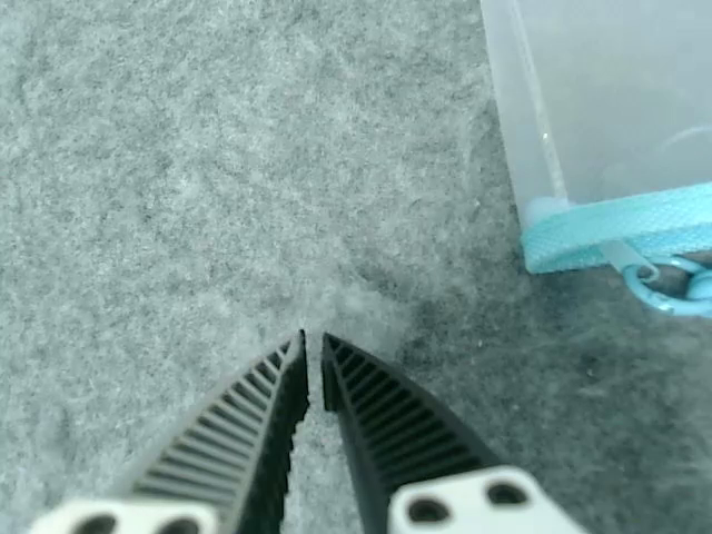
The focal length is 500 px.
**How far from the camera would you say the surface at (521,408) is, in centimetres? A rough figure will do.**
14 centimetres or so.

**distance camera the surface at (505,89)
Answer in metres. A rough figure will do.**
It's roughly 0.15 metres from the lens.

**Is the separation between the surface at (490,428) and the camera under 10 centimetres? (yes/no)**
no

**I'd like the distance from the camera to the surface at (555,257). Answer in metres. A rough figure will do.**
Depth: 0.14 metres.

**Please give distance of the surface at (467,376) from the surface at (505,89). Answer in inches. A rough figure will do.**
Roughly 3 inches in a straight line.

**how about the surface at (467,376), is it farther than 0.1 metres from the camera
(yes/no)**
yes

